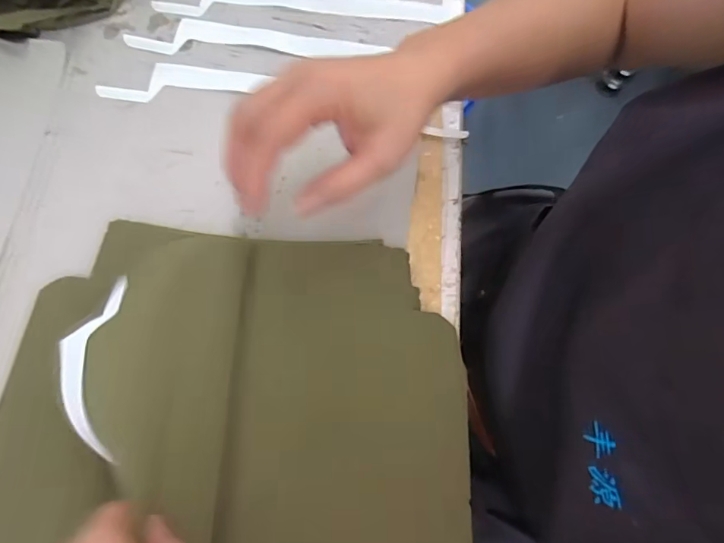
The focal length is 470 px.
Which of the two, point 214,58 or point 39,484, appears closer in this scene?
point 39,484

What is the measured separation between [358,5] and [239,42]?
0.116 metres

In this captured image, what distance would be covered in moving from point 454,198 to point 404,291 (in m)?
0.089

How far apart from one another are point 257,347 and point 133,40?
298 millimetres

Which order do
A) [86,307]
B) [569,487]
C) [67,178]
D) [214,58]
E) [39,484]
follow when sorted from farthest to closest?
[214,58], [67,178], [86,307], [39,484], [569,487]

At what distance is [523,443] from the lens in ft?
1.027

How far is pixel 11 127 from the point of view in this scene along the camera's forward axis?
0.372 m

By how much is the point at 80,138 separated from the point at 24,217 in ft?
0.259

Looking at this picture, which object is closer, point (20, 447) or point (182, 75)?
point (20, 447)

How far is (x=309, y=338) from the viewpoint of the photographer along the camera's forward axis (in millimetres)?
369

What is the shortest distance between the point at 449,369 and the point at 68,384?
25.7cm

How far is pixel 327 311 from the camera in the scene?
37.0cm

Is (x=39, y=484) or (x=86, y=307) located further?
(x=86, y=307)

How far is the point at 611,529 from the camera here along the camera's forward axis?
0.746 ft

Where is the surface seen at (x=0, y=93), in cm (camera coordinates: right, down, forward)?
(-30.3, -14.9, 37.8)

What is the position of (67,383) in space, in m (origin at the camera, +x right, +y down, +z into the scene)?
(-0.175, 0.066, 0.273)

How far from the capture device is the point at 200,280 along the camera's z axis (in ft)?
1.145

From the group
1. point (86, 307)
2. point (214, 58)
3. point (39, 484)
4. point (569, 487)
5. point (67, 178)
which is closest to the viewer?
point (569, 487)

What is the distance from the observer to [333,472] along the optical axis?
1.123 ft

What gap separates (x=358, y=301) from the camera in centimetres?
37.0

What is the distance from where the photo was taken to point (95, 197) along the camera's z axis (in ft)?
1.203

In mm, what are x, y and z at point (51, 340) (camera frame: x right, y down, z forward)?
(-219, 49, 324)

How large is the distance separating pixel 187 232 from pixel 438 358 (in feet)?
0.713
